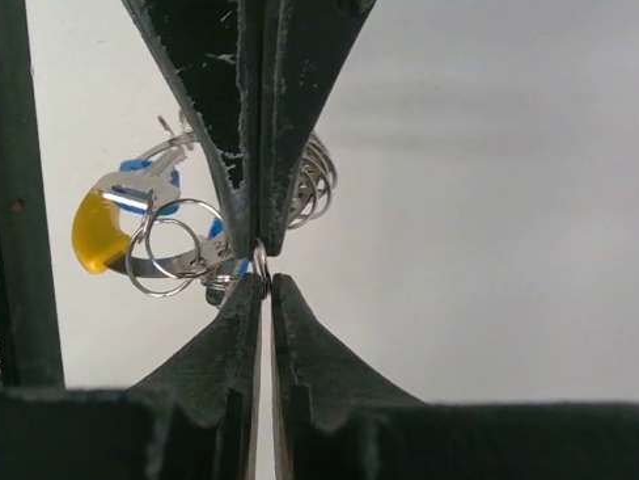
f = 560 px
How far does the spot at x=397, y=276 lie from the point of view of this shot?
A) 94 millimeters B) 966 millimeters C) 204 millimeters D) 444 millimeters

D)

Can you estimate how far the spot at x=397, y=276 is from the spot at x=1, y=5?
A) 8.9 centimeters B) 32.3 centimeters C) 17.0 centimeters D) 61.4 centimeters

B)

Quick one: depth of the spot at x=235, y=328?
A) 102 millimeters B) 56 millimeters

A)

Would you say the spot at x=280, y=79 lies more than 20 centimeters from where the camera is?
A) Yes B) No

B)

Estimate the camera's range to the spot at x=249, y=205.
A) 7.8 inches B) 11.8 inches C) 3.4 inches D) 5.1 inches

D)

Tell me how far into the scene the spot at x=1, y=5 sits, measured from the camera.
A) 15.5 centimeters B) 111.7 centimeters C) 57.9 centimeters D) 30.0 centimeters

D)

